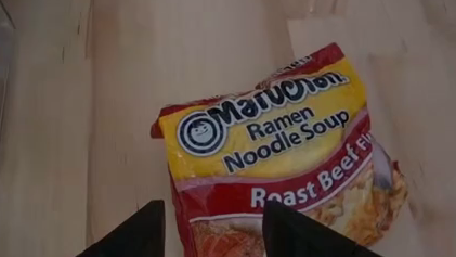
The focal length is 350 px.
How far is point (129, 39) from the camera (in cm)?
25.4
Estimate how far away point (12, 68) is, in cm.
25.2
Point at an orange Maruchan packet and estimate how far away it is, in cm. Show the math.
Location: (270, 143)
Edge pixels: (178, 227), (383, 149)
Size in pixels = sqrt((383 - 178)^2 + (227 - 149)^2) = 219 px
Physical size: about 11.3 cm
Distance = focal length * physical size / size in pixels = 350 * 11.3 / 219 = 18.1 cm
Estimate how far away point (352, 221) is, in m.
0.172
